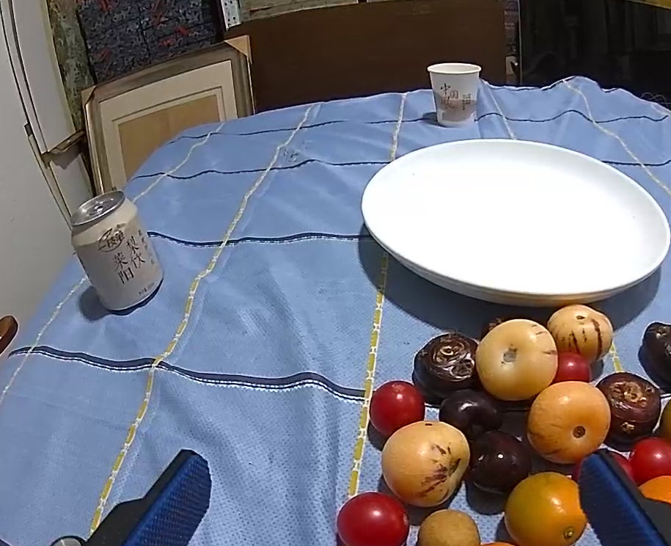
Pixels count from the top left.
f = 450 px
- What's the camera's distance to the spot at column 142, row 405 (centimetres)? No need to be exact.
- I'd say 28 cm.
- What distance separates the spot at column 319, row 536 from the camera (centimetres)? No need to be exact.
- Estimated at 19 cm.
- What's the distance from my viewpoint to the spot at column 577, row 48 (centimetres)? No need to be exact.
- 116 cm, roughly.
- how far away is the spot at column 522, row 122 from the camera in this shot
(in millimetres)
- Its depth is about 583 mm.
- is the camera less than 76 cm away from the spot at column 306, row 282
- Yes.
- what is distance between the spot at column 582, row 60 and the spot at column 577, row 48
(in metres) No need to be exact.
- Around 0.04 m, point to point.
